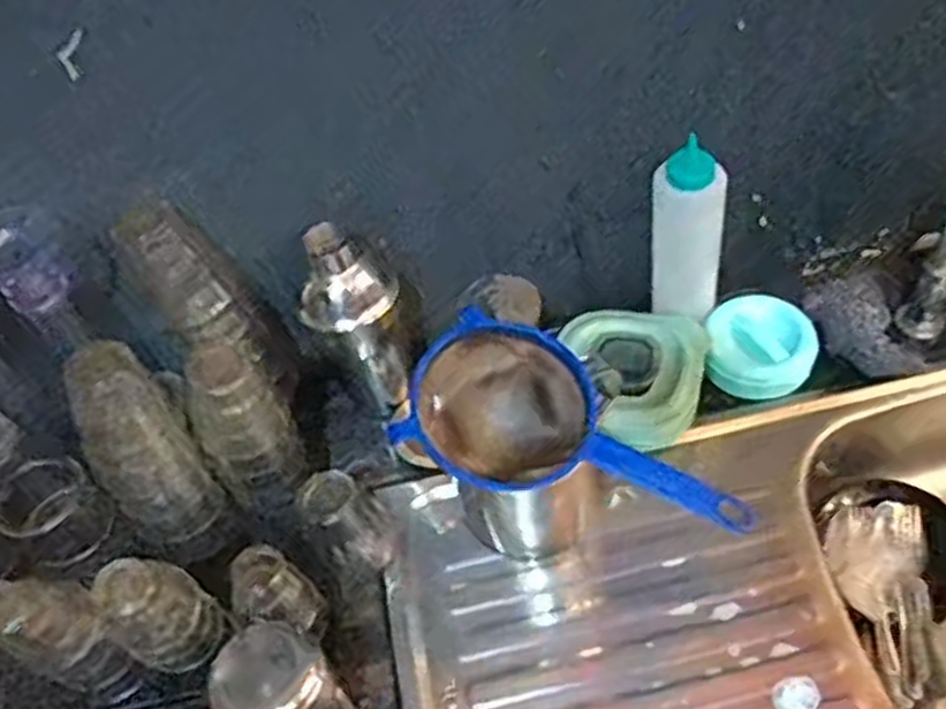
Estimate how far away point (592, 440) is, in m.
0.649
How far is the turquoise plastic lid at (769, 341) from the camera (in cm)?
83.8
